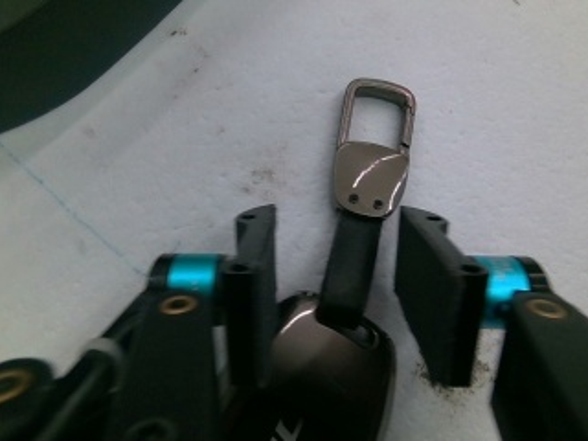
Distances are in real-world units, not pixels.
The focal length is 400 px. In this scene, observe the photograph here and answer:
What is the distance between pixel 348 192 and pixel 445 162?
0.115 ft

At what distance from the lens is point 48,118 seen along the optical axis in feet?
0.385

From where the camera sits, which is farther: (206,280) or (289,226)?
(289,226)

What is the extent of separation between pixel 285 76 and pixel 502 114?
6.9 cm

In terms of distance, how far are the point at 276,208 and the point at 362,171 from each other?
0.086 ft

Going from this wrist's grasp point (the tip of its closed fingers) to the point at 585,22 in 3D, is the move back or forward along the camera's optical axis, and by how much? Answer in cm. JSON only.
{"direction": "forward", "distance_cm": 1.8}

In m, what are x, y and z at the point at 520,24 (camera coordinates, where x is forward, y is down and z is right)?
(0.130, -0.065, 0.075)

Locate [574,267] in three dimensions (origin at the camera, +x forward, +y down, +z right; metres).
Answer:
(0.115, 0.014, 0.082)

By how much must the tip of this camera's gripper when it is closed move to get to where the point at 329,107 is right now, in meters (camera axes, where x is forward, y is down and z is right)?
(0.008, -0.042, 0.000)

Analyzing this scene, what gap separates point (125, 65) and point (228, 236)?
0.062m

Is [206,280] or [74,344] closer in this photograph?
[206,280]

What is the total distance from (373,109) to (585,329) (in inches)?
3.26

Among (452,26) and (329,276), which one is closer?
(329,276)

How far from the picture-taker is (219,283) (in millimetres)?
70

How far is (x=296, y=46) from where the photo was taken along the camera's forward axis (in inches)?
4.93

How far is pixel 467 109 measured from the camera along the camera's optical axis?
0.123 metres

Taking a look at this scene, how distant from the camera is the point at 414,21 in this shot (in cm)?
12.9

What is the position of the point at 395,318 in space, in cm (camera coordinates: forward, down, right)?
(11.0, 2.7, 2.8)

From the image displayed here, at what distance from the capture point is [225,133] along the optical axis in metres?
0.119

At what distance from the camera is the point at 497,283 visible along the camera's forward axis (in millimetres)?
72

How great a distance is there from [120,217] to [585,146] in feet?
0.466

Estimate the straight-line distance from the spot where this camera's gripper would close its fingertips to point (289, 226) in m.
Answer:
0.014

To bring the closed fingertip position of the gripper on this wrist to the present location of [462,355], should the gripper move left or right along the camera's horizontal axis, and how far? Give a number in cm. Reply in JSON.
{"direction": "right", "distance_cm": 1.9}

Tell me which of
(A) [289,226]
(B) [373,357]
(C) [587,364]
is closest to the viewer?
(C) [587,364]

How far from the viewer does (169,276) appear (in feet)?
0.234

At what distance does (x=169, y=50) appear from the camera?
123mm

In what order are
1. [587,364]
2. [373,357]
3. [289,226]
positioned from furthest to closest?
[289,226] > [373,357] > [587,364]
